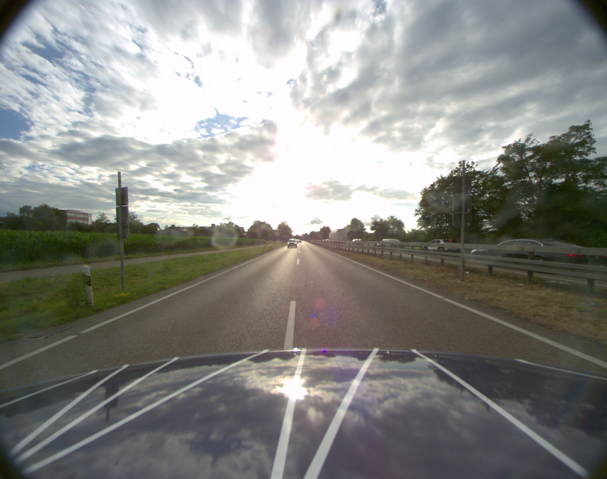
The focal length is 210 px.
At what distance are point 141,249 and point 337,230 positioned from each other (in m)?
41.2

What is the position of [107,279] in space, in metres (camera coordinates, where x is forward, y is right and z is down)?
(9.27, -8.58, 1.64)

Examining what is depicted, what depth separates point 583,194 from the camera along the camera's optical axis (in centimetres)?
1625

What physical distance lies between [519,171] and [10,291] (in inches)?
1144

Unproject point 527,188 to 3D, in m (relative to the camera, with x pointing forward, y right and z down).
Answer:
(17.68, 18.49, -4.42)

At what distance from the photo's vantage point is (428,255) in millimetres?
11137

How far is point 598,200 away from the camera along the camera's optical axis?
1760 cm

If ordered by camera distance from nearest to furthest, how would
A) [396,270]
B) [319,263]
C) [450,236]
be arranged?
[396,270], [319,263], [450,236]

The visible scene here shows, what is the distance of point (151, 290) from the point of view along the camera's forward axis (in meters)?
7.14

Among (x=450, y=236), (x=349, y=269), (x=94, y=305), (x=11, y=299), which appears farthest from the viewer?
(x=450, y=236)

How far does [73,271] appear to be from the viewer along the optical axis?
424 inches

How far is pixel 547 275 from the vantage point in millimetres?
5766

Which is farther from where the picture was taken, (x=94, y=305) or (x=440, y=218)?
(x=440, y=218)

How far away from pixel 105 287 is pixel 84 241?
27.4 feet

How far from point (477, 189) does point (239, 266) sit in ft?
90.9

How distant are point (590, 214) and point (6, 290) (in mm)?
32155

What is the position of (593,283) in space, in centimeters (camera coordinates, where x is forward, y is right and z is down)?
(484, 656, 93)

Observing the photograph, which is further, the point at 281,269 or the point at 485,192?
the point at 485,192

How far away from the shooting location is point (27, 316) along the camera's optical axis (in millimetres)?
5163

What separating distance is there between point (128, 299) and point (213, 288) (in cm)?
233

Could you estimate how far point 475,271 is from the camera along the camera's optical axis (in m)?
9.59

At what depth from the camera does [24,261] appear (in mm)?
10693

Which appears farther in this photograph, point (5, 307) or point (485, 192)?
point (485, 192)
